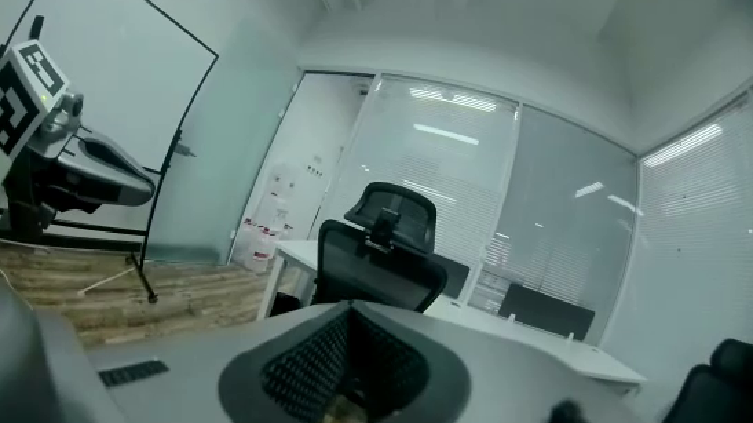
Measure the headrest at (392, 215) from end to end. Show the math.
Physical size ~ 30.9 cm
Edges: (354, 207), (434, 225)
Apparent size = sqrt((434 - 354)**2 + (225 - 207)**2) = 82 px
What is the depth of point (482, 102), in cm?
152.9
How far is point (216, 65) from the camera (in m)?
1.563
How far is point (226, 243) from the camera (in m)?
2.197
